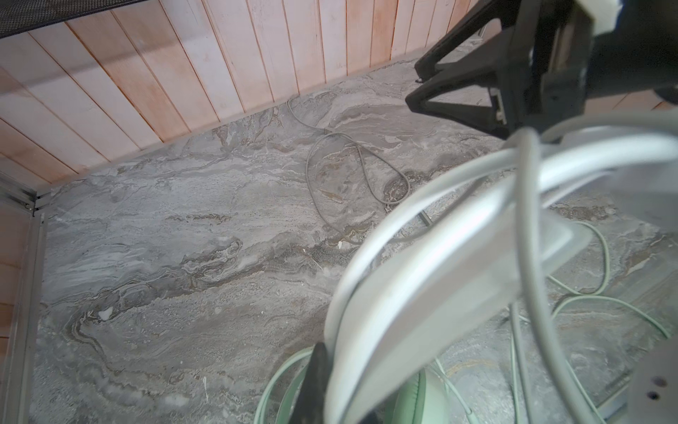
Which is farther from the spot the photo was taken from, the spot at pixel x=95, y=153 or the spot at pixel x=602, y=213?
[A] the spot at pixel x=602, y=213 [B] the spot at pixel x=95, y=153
B
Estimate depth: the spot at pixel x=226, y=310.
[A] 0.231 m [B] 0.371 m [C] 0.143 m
B
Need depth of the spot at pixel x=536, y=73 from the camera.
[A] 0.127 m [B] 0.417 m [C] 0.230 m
A
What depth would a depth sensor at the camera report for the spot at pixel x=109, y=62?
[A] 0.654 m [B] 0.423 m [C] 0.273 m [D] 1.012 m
B
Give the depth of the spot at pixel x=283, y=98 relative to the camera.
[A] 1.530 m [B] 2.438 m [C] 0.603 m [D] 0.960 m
C
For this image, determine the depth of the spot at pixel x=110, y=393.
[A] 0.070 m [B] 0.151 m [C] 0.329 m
C
